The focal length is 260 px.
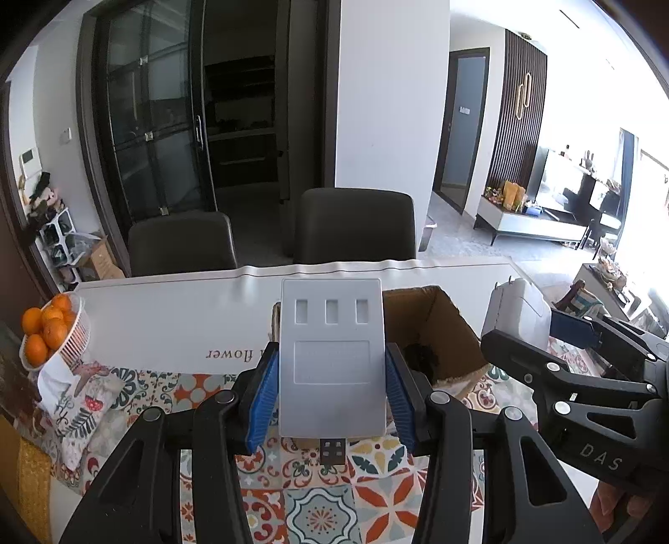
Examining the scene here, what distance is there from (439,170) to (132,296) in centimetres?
390.1

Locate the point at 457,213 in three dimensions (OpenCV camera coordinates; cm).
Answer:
(158.5, -89.8, 287.6)

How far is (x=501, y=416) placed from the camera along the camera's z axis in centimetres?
6.5

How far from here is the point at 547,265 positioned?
210.6 centimetres

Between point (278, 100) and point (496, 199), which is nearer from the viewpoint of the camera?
point (278, 100)

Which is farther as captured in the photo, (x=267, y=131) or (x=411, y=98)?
(x=267, y=131)

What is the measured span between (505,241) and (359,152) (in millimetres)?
2152

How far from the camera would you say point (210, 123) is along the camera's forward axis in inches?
104.02

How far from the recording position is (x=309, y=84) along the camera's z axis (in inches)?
44.37

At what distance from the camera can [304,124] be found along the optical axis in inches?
51.21

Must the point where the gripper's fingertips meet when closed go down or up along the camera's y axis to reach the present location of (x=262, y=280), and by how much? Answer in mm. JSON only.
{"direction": "up", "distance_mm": 43}

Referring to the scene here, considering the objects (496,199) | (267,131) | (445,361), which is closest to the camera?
(445,361)

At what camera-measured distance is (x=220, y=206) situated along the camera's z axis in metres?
2.725

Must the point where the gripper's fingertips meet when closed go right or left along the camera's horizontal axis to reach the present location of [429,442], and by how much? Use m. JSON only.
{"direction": "right", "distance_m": 0.030}

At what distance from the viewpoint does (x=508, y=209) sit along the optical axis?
2079 millimetres

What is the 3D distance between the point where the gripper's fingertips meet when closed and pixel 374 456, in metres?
0.281

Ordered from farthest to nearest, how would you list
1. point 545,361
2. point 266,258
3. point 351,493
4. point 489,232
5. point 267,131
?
point 267,131
point 489,232
point 266,258
point 351,493
point 545,361

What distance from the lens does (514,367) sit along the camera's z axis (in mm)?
98

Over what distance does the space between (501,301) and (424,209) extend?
1571 mm

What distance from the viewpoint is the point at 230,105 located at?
255.1cm

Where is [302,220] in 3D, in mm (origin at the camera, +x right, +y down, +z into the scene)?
(-89, -198, 773)

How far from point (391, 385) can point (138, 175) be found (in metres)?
1.841

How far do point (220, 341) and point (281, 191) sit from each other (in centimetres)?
137.4

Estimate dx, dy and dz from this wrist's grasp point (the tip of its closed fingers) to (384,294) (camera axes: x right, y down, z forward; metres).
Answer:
(0.071, -0.021, 0.214)

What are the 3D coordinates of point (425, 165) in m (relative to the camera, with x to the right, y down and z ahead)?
(0.552, -0.702, 1.336)

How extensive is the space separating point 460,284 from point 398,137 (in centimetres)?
100.6
